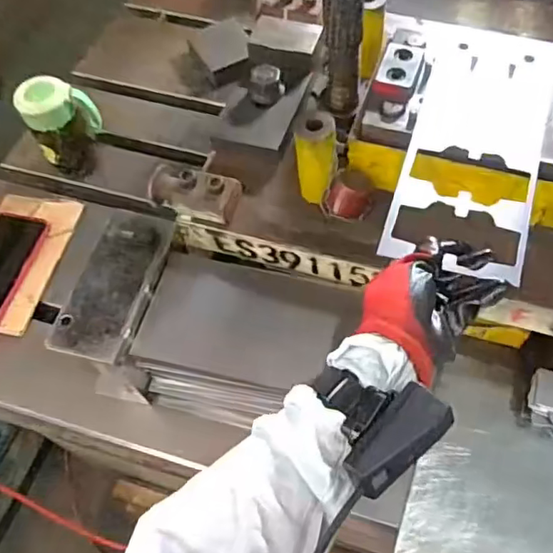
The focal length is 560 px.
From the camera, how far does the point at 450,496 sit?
1.845 feet

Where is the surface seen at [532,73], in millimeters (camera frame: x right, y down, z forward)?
(268, -210, 562)

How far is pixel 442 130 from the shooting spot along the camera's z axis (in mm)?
533

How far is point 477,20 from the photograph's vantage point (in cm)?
126.8

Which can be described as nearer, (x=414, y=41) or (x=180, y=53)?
(x=414, y=41)

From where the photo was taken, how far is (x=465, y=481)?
57.1 cm

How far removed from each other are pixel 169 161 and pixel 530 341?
0.57m

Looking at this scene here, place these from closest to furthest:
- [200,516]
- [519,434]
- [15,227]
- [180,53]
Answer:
1. [200,516]
2. [519,434]
3. [15,227]
4. [180,53]

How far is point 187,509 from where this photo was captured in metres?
0.33

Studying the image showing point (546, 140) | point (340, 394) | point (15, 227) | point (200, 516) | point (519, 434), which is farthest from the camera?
point (15, 227)

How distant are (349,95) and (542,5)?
96.1cm

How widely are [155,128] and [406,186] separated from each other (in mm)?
458

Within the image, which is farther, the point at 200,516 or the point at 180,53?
the point at 180,53

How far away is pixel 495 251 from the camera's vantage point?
0.46 m

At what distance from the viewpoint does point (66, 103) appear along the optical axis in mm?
766

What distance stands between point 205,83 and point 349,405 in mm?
734

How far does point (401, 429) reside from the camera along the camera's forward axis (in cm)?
31.8

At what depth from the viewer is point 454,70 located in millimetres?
572

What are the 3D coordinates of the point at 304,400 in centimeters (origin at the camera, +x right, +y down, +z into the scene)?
(2.0, 8.1, 36.4)

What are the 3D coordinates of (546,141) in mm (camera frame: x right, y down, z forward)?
(259, -128, 512)

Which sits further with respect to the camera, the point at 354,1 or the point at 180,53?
the point at 180,53

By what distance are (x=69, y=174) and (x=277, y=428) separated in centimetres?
61.0

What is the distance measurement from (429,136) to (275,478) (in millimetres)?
356
